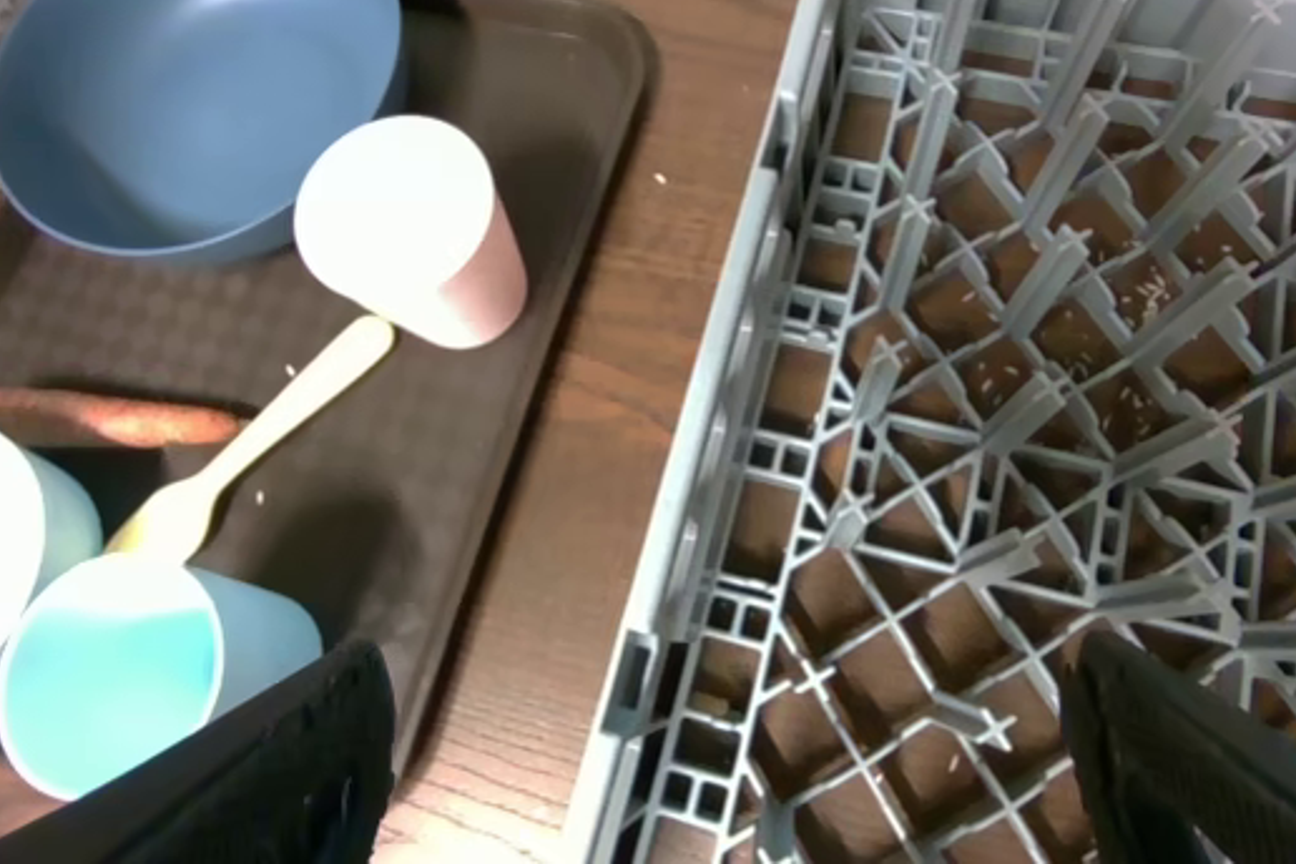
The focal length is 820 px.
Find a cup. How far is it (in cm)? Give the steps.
Location: (405, 237)
Endpoints: (378, 315), (466, 137)
Size in pixels = sqrt((466 - 378)**2 + (315 - 137)**2) = 199 px
Physical size ~ 7.5 cm
Depth = focal length * physical size / size in pixels = 820 * 7.5 / 199 = 30.9 cm
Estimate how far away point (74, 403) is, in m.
0.363
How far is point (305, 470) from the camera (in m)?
0.367
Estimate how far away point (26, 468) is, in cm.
33.0
